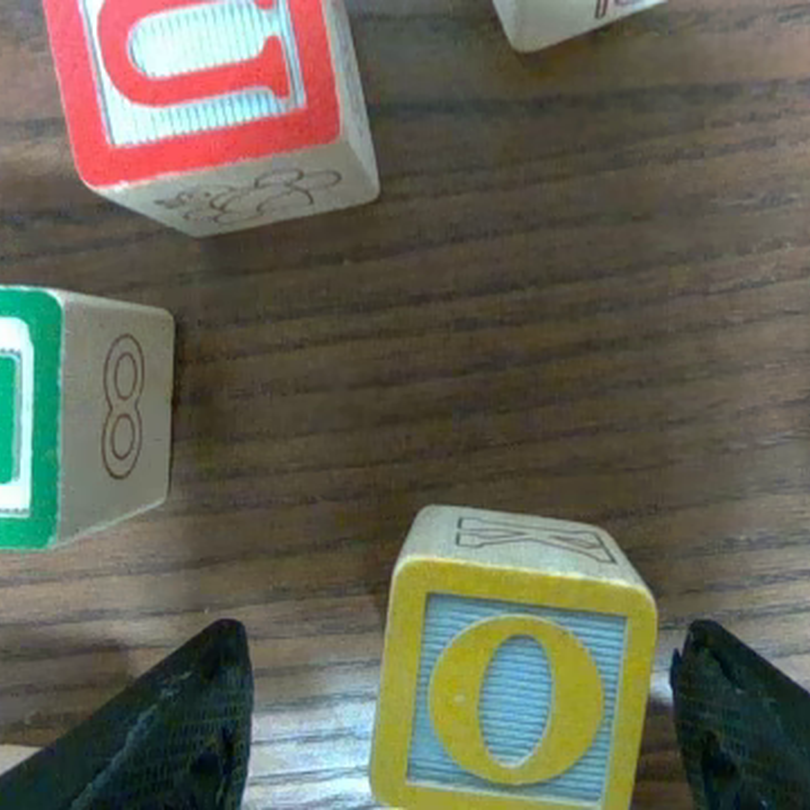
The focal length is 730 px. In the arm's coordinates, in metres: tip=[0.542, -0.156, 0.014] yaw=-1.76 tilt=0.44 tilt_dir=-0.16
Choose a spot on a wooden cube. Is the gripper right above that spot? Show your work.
Wooden cube: at (520, 606)
Spot straight below the gripper: (450, 664)
Gap right in the picture ≈ 0.008 m
Gap up in the picture ≈ 0.012 m
Picture right, in the arm's axes = (cos(yaw), sin(yaw)) = (cos(-1.76), sin(-1.76)) = (-0.188, -0.982)
Picture up, in the arm's axes = (-sin(yaw), cos(yaw)) = (0.982, -0.188)
Move = gap right × picture right + gap up × picture up = 0.008 × (-0.188, -0.982) + 0.012 × (0.982, -0.188) = (0.010, -0.010) m
Target = tip + move = (0.542, -0.156) + (0.010, -0.010) = (0.552, -0.166) m
Distance to move = √(0.010² + (-0.010)²) = 0.014 m
Lined up (within 0.02 m)? 0.014 < 0.02, so yes
